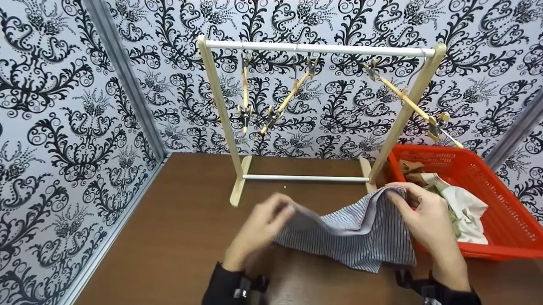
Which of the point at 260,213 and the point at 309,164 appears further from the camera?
the point at 309,164

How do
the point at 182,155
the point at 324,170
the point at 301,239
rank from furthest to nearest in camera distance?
1. the point at 182,155
2. the point at 324,170
3. the point at 301,239

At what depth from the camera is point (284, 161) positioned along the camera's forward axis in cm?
83.0

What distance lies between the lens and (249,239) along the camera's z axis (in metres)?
0.409

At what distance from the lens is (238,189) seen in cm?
70.8

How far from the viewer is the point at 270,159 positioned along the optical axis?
84.3 centimetres

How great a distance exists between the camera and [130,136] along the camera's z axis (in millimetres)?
739

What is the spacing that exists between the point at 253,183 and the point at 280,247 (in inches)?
9.52

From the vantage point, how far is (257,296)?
1.596ft

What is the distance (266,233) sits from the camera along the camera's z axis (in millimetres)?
414

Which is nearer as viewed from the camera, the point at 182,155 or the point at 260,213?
the point at 260,213

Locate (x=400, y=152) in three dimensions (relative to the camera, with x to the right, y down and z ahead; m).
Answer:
(0.464, 0.007, 0.788)

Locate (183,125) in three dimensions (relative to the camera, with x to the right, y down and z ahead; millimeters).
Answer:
(-317, -91, 807)

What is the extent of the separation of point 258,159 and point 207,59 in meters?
0.459

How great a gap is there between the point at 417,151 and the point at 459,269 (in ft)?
1.708

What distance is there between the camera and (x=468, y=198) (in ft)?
2.016

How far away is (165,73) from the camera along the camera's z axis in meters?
0.682

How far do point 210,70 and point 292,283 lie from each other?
20.14 inches

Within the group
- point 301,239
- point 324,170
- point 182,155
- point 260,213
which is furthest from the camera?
point 182,155

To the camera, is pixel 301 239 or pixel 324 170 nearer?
pixel 301 239

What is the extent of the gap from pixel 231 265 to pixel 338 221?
24.6cm

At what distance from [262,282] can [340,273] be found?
0.700ft

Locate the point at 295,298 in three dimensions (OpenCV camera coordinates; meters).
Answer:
(0.055, 0.324, 0.484)
